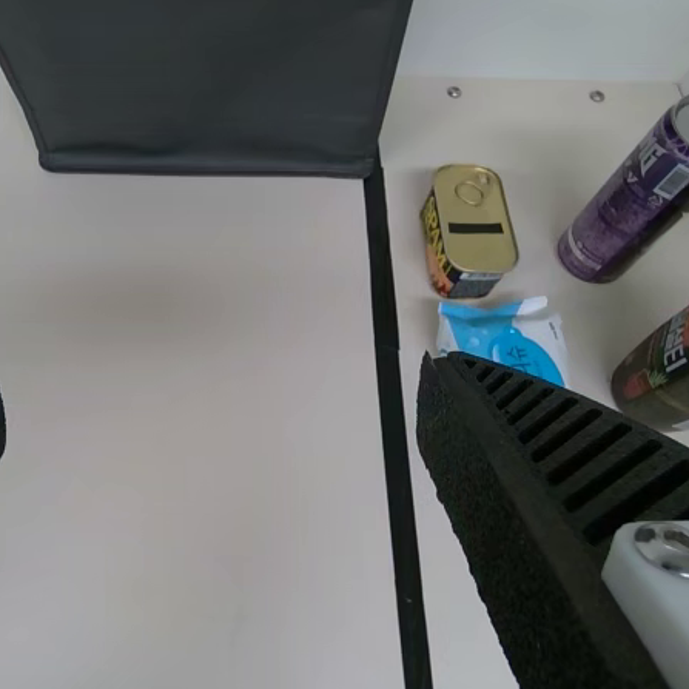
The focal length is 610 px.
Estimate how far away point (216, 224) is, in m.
0.52
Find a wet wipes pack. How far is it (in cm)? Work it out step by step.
Pixel: (518, 336)
Edge pixels: (438, 342), (563, 342)
Size in pixels = 563 − 438 = 125 px
Physical size ≈ 8.9 cm
Depth = focal length × physical size / size in pixels = 610 × 8.9 / 125 = 43.4 cm
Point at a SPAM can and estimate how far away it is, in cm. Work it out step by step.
Pixel: (470, 241)
Edge pixels: (459, 165), (478, 297)
Size in pixels = √((478 − 459)² + (297 − 165)²) = 133 px
Physical size ≈ 10.8 cm
Depth = focal length × physical size / size in pixels = 610 × 10.8 / 133 = 49.5 cm
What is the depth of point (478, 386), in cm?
10.0
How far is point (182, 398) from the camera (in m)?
0.45
